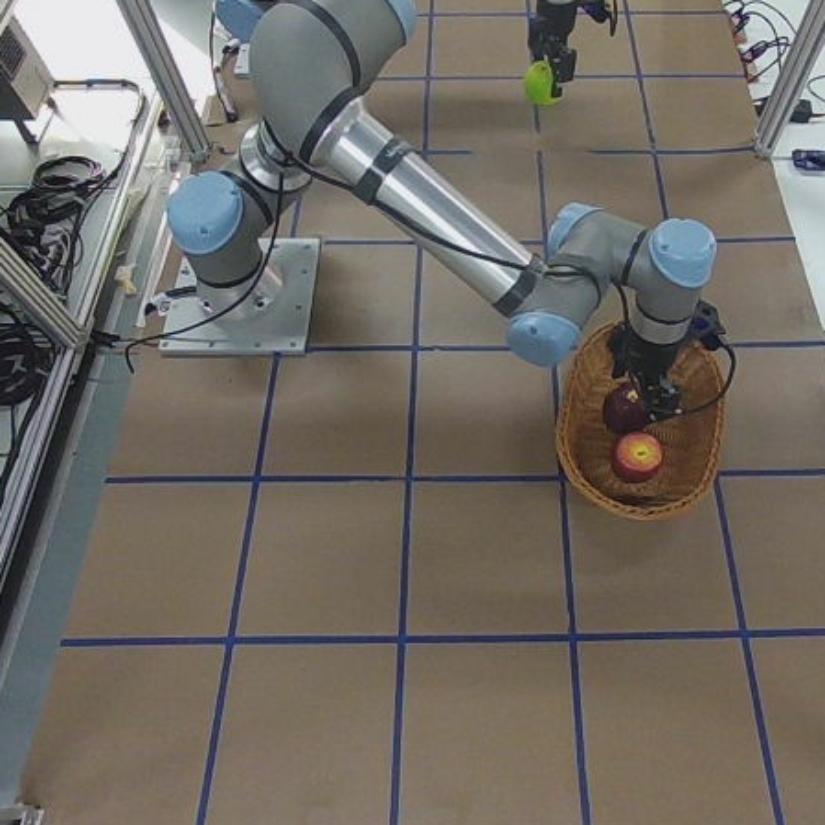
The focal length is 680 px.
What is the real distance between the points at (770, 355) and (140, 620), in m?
1.073
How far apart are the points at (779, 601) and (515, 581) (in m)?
0.378
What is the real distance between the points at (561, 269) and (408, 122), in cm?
86.4
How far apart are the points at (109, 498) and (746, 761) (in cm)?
98.2
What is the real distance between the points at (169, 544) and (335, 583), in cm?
25.9
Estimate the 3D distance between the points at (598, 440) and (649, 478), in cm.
9.9
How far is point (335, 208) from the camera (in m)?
1.345
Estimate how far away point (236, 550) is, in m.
1.008
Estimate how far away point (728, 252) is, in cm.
128.6
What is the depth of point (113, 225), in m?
2.206
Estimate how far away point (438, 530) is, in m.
1.025
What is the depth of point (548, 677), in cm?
92.2
